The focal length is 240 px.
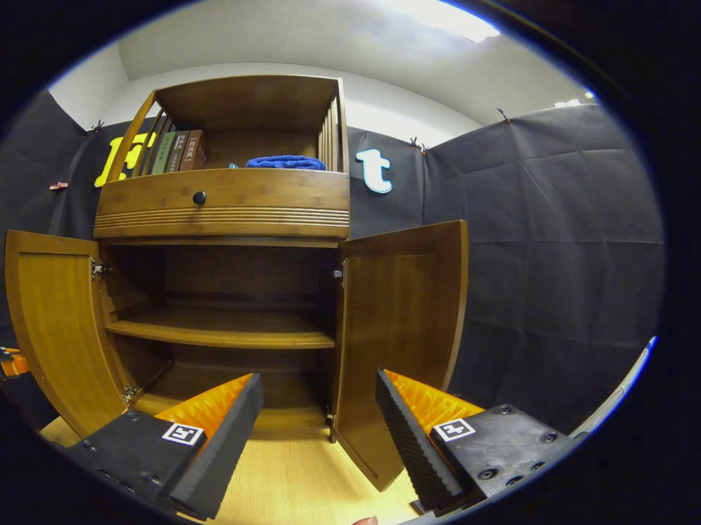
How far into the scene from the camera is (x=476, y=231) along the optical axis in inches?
37.03

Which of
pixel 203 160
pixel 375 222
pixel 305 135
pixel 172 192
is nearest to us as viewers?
pixel 172 192

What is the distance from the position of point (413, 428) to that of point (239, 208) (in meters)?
0.417

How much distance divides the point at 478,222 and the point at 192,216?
1042 millimetres

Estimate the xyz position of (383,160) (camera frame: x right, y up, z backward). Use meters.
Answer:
(0.190, 0.599, -1.126)

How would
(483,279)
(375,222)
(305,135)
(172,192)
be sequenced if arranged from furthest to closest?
(375,222)
(483,279)
(305,135)
(172,192)

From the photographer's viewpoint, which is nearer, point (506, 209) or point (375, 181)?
point (506, 209)

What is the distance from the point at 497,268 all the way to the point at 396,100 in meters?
1.443

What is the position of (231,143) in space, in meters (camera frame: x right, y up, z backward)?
(-0.387, 0.475, -0.639)

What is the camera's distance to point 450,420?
75 mm

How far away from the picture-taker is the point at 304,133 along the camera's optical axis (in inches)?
28.93

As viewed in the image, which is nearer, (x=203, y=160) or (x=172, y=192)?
(x=172, y=192)

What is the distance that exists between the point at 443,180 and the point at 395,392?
1.260m

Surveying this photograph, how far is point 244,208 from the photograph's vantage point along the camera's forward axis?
37.5cm

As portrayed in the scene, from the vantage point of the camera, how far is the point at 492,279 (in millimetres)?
846

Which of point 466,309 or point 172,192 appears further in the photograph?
point 466,309

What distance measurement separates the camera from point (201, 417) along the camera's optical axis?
0.231 ft

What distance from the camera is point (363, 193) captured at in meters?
1.060

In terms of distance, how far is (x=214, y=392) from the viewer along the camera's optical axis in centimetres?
9.6

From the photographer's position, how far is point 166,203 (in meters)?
0.315

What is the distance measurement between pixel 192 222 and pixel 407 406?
1.371 ft

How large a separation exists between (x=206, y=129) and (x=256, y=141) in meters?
0.205

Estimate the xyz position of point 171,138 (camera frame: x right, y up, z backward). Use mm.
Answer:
(-498, 428, -446)
